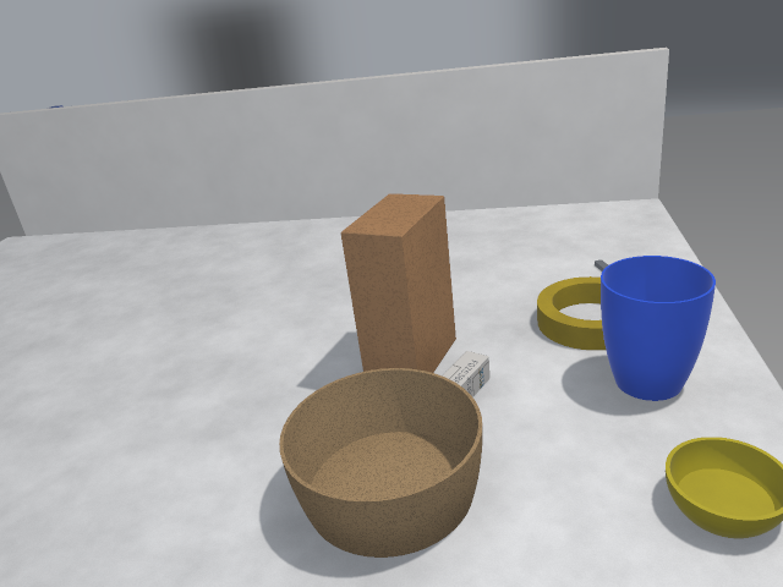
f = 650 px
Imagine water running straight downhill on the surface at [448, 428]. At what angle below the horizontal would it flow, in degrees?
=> 78
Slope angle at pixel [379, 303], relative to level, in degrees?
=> 90
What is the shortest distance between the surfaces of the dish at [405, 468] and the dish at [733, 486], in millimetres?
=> 119
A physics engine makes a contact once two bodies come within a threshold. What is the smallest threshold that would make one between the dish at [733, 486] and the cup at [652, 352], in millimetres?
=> 68
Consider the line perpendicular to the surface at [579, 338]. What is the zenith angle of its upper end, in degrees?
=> 90
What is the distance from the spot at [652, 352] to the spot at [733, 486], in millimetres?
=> 107
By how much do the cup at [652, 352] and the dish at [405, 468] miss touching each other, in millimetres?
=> 131
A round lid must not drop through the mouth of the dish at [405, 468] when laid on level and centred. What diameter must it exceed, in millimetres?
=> 134
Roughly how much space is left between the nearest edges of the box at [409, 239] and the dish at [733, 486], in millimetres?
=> 210
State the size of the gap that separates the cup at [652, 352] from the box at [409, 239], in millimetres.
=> 140
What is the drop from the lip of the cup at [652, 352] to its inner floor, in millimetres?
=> 94
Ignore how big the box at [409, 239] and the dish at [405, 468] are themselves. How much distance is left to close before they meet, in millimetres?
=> 45
